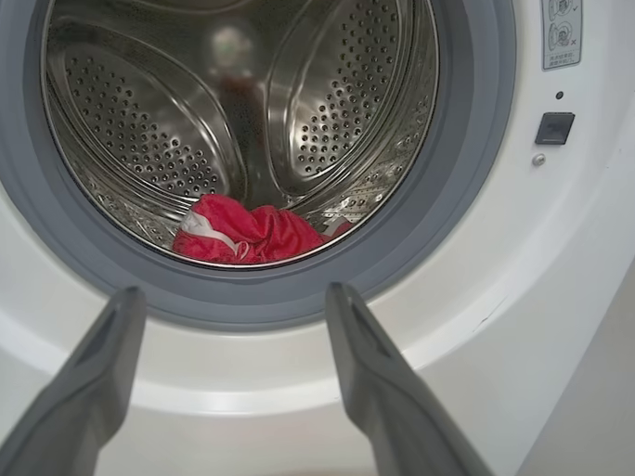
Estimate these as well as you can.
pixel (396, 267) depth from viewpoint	0.364 m
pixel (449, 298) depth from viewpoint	0.392 m
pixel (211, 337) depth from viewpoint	0.370 m
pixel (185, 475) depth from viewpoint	0.428 m
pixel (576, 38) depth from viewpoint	0.295 m
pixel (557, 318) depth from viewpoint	0.401 m
